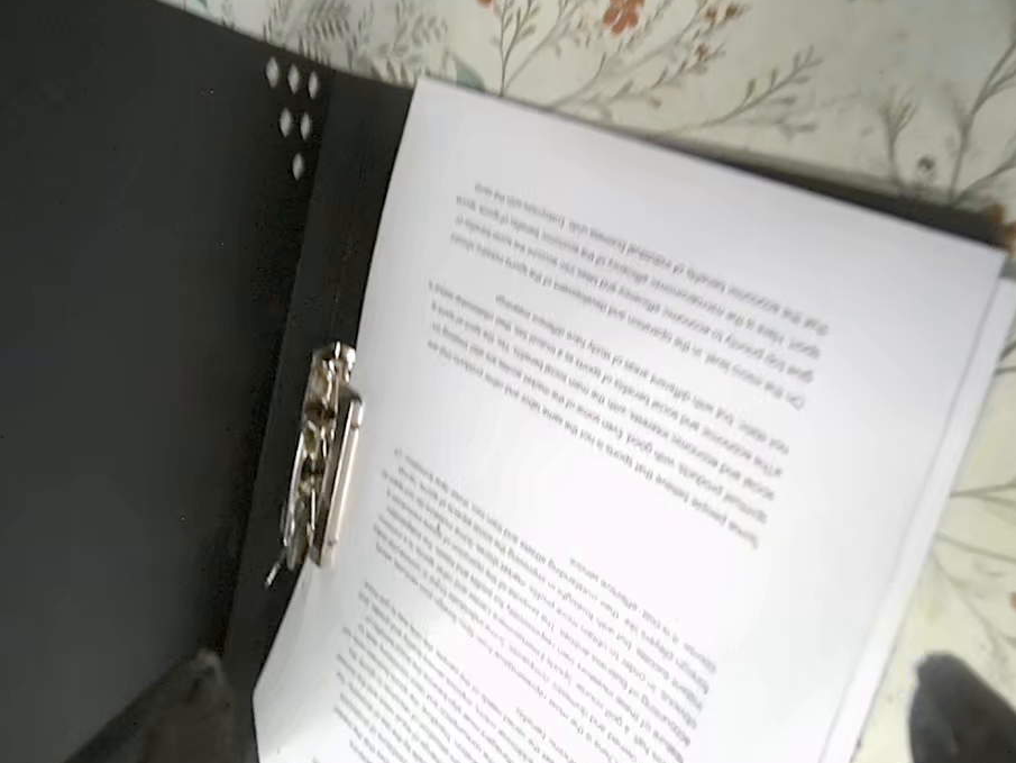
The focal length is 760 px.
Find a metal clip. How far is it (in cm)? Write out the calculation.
Pixel: (313, 512)
Edges: (302, 564), (346, 345)
Size in pixels = √((346 - 302)² + (564 - 345)²) = 223 px
Physical size ≈ 9.2 cm
Distance from the camera = focal length × physical size / size in pixels = 760 × 9.2 / 223 = 31.4 cm
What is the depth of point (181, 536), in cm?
29.6
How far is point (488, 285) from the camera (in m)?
0.269
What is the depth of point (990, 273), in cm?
17.8
